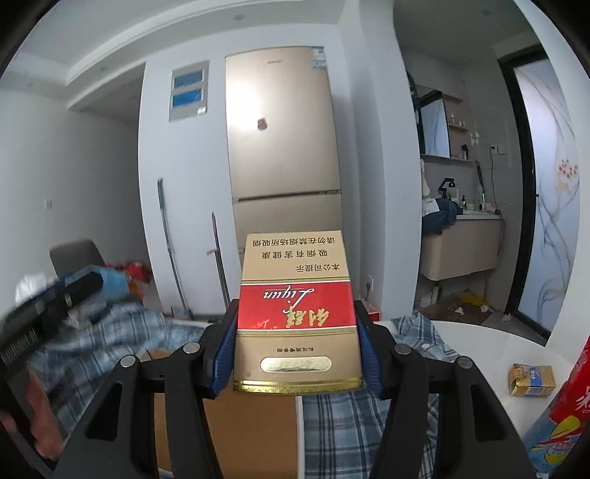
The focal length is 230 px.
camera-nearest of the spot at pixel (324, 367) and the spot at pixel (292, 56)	spot at pixel (324, 367)
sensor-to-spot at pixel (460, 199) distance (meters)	1.5
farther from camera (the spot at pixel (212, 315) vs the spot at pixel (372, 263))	spot at pixel (212, 315)
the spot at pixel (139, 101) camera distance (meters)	1.9
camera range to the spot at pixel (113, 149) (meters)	2.2
